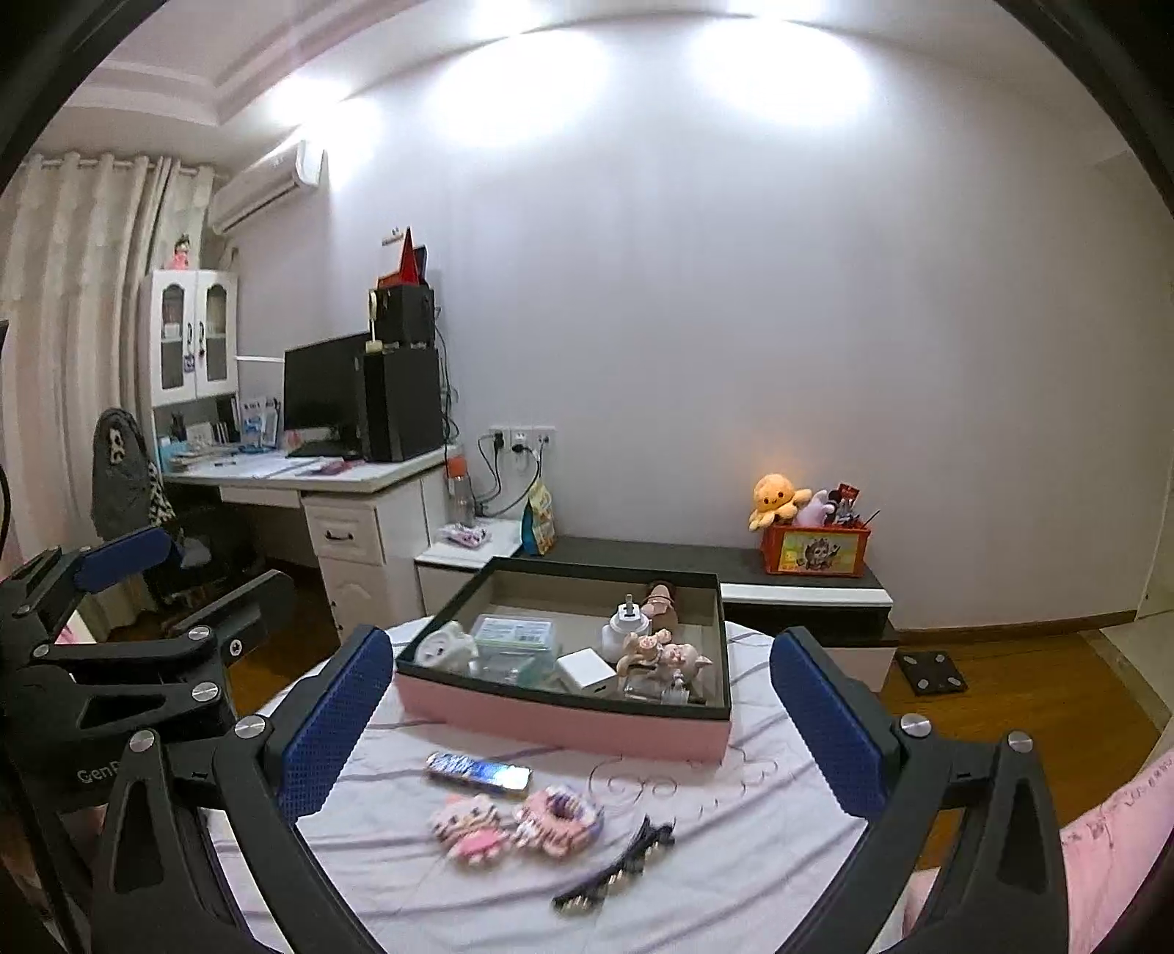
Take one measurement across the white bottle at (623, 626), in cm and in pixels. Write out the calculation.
Physical span ≈ 5.2 cm
Opposite edges: (601, 650), (640, 610)
Span in the image = √((640 - 601)² + (650 - 610)²) = 56 px
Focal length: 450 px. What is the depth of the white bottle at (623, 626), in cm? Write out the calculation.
Depth = focal length · physical span / span in the image = 450 · 5.2 / 56 = 41.8 cm
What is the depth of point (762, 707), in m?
0.342
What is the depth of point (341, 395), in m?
1.502
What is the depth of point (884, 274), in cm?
108.0
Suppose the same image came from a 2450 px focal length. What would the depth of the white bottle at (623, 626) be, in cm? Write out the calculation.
Depth = focal length · physical span / span in the image = 2450 · 5.2 / 56 = 227.5 cm
